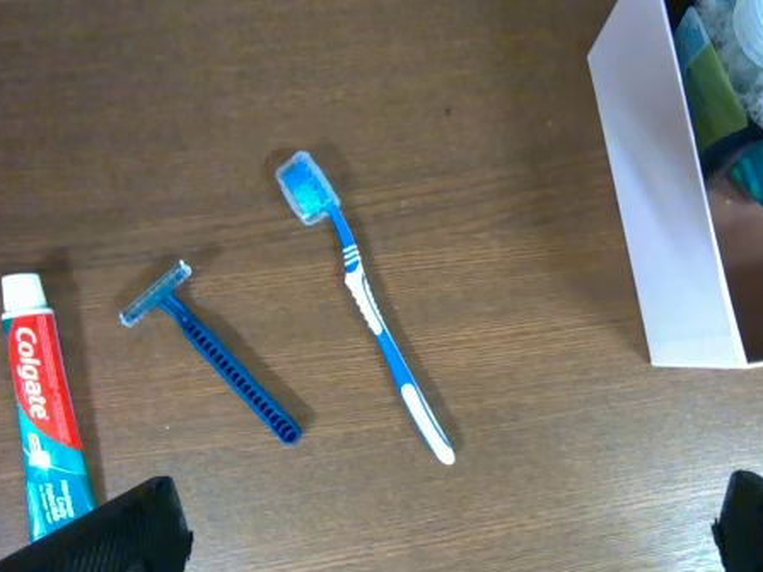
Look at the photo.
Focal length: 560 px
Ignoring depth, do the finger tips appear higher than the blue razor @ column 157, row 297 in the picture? No.
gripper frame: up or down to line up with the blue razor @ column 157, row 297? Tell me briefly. Shift down.
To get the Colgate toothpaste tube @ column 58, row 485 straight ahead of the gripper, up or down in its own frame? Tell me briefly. It's down in the gripper's frame.
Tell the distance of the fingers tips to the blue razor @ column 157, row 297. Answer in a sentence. Measured from the fingertips, the blue razor @ column 157, row 297 is 0.26 m away.
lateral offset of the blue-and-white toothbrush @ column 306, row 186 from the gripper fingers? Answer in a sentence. Measured left/right from the fingertips, the blue-and-white toothbrush @ column 306, row 186 sits 0.08 m to the left.
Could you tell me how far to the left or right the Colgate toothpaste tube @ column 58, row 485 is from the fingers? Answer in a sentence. Measured left/right from the fingertips, the Colgate toothpaste tube sits 0.20 m to the left.
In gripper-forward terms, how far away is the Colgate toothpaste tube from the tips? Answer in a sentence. The approach depth from the fingertips to the Colgate toothpaste tube is about 0.14 m.
